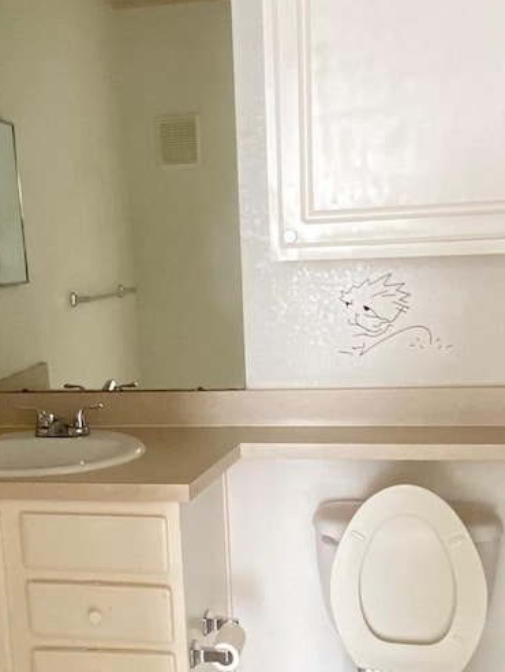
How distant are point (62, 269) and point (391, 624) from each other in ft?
3.96

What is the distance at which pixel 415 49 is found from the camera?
1.52 meters

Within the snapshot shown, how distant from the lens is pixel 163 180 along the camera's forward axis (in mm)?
1907

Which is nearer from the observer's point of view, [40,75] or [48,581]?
[48,581]

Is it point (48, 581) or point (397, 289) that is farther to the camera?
point (397, 289)

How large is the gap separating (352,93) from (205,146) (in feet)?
1.52

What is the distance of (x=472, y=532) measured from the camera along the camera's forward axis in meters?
1.73

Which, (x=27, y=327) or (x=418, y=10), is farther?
(x=27, y=327)

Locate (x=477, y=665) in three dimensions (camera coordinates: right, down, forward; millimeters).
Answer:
(589, 867, 1934)

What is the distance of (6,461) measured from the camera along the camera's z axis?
181 cm

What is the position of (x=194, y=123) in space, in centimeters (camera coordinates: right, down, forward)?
(-14, -52, 189)

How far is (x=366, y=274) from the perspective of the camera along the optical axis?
187cm

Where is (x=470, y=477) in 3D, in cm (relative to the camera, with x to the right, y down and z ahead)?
(55, 36, 191)

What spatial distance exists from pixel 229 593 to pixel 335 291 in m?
0.86

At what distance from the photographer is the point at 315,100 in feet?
5.13

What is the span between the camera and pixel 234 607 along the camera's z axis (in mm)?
2007

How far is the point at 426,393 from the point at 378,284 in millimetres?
292

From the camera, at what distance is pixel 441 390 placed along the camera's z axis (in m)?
1.85

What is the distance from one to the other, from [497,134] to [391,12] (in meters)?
0.31

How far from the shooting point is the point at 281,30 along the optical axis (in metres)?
1.56

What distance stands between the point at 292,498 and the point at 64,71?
1.24m
